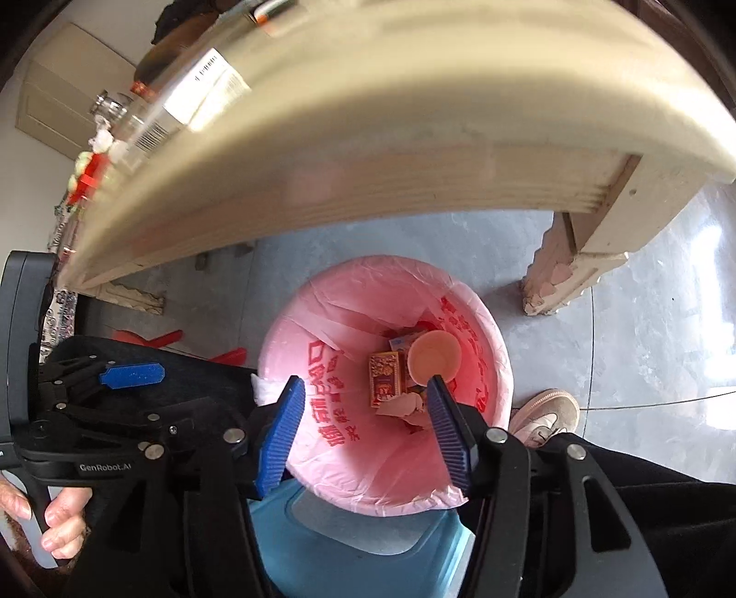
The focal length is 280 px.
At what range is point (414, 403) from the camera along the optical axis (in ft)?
1.357

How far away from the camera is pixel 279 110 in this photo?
87mm

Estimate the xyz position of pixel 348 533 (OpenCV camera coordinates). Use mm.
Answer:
(-24, 329, 321)

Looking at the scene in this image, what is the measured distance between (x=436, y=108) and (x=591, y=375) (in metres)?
0.526

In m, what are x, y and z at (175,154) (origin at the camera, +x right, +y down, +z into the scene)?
(-0.111, -0.092, 0.119)

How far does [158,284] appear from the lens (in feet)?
3.019

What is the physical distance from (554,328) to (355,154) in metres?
0.481

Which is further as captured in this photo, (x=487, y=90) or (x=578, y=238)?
(x=578, y=238)

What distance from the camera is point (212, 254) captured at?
0.797m

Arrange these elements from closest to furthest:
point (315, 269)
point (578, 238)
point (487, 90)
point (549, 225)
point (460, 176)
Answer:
point (487, 90), point (460, 176), point (578, 238), point (549, 225), point (315, 269)

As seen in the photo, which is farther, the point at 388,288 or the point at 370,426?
the point at 370,426

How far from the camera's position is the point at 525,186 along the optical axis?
13.0 centimetres

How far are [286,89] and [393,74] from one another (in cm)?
4.9

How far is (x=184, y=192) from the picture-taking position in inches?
4.93

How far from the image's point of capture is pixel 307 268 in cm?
64.2

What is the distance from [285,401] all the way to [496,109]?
12.7 cm

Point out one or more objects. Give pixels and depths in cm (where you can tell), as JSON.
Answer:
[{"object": "red carton", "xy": [384, 376], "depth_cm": 43.4}, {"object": "grey floor", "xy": [644, 322]}, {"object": "pale wooden table", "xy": [368, 161], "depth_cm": 10.8}, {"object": "blue stool", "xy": [359, 542], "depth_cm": 29.9}, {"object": "paper cup", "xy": [435, 359], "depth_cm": 35.8}]

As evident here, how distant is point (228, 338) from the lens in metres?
0.700
